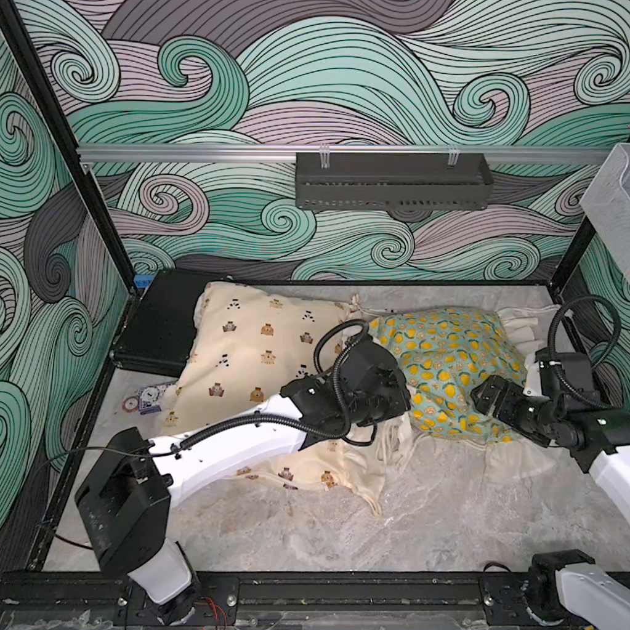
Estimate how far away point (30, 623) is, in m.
0.73
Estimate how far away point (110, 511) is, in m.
0.45
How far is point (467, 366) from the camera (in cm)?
90.7
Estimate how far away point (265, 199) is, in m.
1.09
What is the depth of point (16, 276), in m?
0.82
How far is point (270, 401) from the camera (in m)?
0.56
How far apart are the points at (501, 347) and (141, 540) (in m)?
0.80
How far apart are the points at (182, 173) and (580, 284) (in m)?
1.04
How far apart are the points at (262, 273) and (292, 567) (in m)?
0.74
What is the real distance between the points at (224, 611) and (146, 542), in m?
0.38
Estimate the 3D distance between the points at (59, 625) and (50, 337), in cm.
52.0
